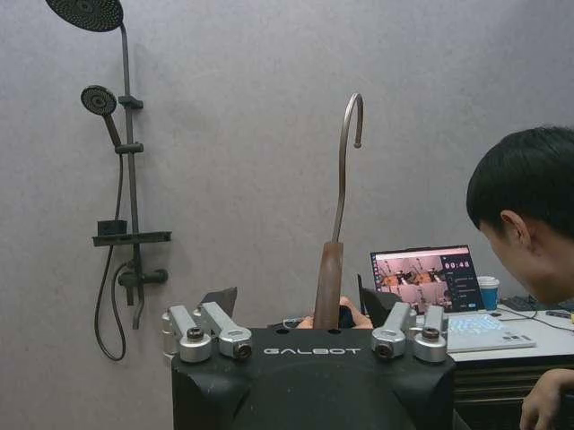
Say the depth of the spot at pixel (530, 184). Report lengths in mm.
Depth: 475 millimetres.

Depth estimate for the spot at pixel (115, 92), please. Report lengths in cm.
The spot at pixel (115, 92) sits about 145 centimetres away.

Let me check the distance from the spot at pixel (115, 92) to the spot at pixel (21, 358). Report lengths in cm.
Approximately 118 centimetres.

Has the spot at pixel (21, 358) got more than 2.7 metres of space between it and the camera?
no

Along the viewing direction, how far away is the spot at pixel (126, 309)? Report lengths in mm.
It's roughly 1425 millimetres from the lens.

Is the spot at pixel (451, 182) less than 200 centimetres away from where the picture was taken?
yes

